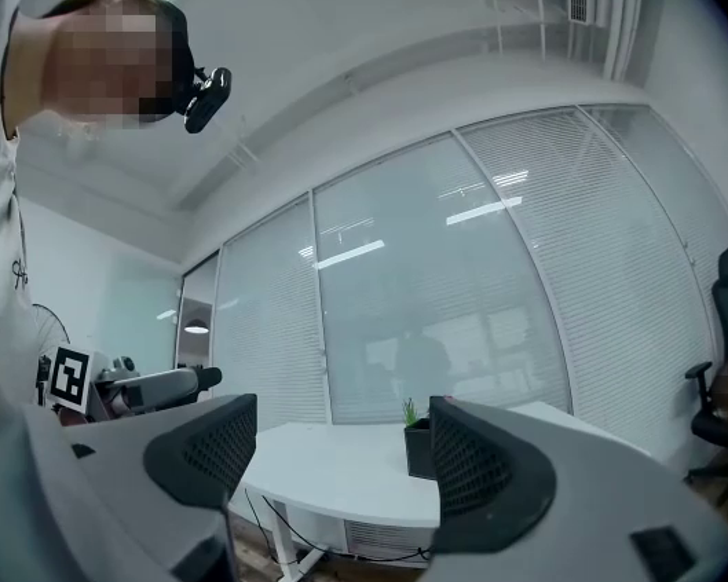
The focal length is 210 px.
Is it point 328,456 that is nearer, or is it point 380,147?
point 328,456

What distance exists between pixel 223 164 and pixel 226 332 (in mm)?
2118

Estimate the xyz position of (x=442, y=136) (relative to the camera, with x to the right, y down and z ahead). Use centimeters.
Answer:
(54.3, -101.6, 118.2)

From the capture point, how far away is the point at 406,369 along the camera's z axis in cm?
89.8

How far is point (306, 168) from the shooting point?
1567 mm

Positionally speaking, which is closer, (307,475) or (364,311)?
(307,475)

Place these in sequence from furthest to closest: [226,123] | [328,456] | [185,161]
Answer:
[185,161] > [226,123] > [328,456]

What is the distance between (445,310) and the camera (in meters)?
0.912

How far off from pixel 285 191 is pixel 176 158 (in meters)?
1.671

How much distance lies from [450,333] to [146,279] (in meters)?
2.890

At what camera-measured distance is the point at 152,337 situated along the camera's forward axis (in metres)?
1.509

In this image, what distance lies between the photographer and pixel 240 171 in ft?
6.936

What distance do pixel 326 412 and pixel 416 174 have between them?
4.698ft

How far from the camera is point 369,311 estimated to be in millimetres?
1038

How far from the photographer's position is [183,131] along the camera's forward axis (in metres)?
1.417

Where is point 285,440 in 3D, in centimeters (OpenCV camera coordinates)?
(-29.9, 60.2, 68.1)

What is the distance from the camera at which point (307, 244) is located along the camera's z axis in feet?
4.346

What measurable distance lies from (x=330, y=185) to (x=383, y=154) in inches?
16.78

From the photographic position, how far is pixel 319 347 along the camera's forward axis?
1067 millimetres

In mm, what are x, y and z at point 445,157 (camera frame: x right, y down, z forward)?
(514, -814, 1135)

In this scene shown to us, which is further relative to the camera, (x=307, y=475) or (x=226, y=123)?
(x=226, y=123)

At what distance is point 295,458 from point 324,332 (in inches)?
25.69

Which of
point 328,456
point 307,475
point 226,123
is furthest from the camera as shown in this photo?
point 226,123
